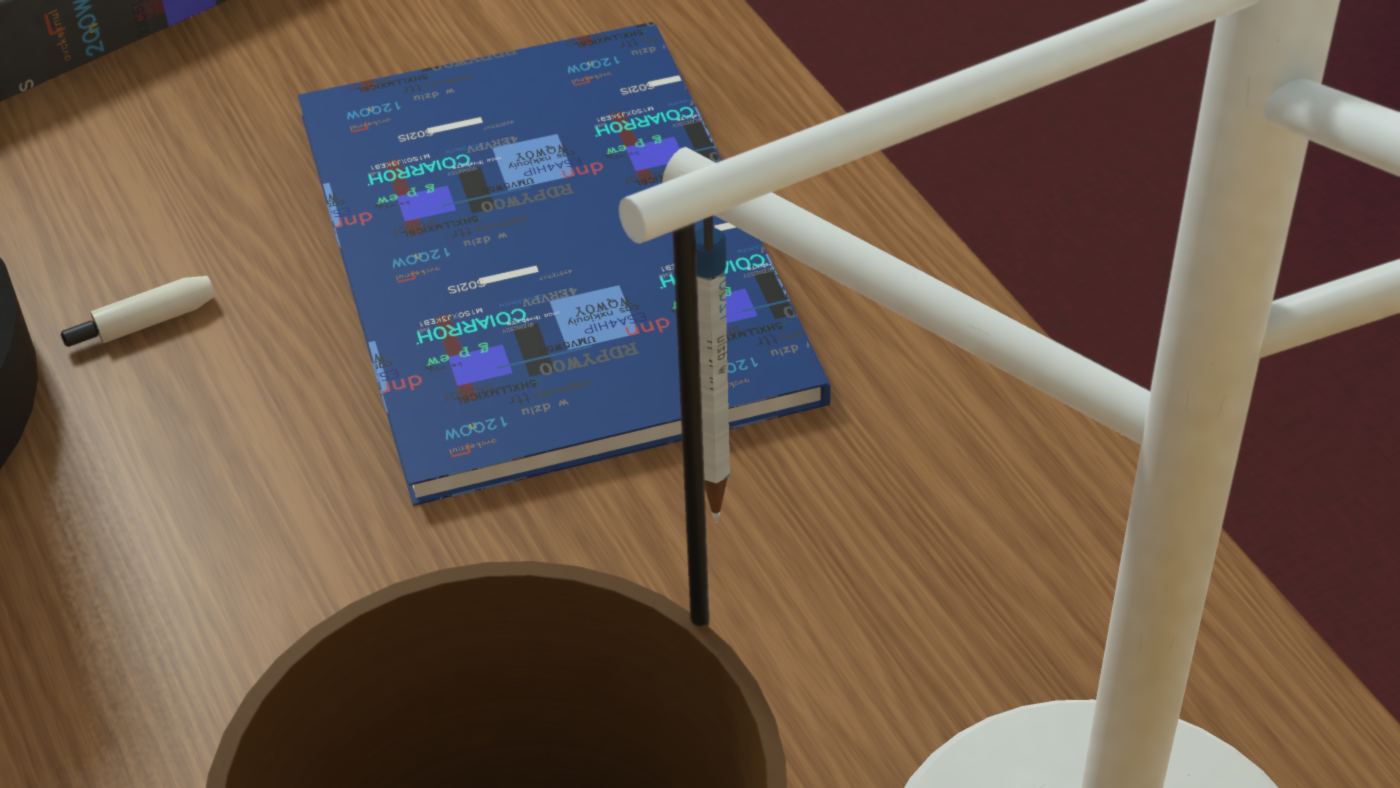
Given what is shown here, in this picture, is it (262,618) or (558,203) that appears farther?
(558,203)

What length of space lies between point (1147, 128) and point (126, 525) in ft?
5.606

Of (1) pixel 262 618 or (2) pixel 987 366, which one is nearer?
(1) pixel 262 618

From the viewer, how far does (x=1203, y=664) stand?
599mm

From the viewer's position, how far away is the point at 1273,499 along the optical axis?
1.870 metres

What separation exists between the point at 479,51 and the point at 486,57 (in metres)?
0.020

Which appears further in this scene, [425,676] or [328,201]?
[328,201]

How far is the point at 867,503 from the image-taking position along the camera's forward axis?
2.105 feet

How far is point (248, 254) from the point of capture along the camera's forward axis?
0.722 metres

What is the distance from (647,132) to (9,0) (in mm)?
224

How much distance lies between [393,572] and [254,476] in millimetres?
58

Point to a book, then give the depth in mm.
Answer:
(535,261), 702 mm

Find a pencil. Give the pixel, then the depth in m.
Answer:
(713, 366), 0.508 m

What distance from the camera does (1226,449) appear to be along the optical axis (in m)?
0.415

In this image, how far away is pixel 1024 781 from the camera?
55.8 cm

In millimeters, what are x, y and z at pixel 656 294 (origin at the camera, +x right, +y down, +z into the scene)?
(-14, -31, 690)

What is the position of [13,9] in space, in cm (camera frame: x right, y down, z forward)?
(-23.6, -13.2, 76.1)

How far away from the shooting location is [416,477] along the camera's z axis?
2.099 feet

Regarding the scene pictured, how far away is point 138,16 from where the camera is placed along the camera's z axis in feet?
2.612
